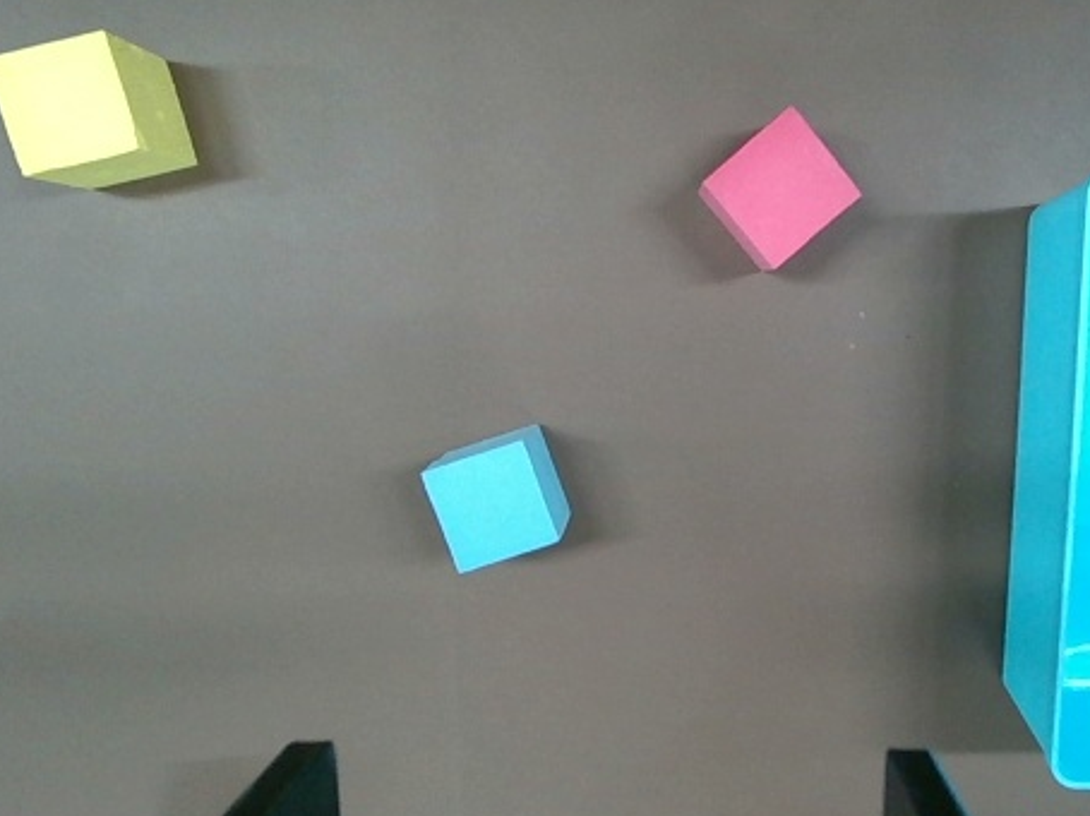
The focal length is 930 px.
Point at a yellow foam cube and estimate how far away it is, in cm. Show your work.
Position in the image: (90, 109)
Edge pixels: (72, 38), (109, 185)
Apparent span = √((109 - 72)² + (185 - 38)²) = 152 px
Real span ≈ 7.6 cm
Distance = focal length · real span / apparent span = 930 · 7.6 / 152 = 46.5 cm
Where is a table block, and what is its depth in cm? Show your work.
Position in the image: (783, 186)
Edge pixels: (731, 230), (827, 150)
Apparent span = √((827 - 731)² + (230 - 150)²) = 125 px
Real span ≈ 6.3 cm
Distance = focal length · real span / apparent span = 930 · 6.3 / 125 = 46.9 cm
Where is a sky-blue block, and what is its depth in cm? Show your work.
Position in the image: (495, 488)
Edge pixels: (478, 442), (516, 556)
Apparent span = √((516 - 478)² + (556 - 442)²) = 120 px
Real span ≈ 6.5 cm
Distance = focal length · real span / apparent span = 930 · 6.5 / 120 = 50.4 cm
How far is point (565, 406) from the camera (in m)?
0.551
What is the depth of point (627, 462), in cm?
55.7
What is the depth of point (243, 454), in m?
0.552
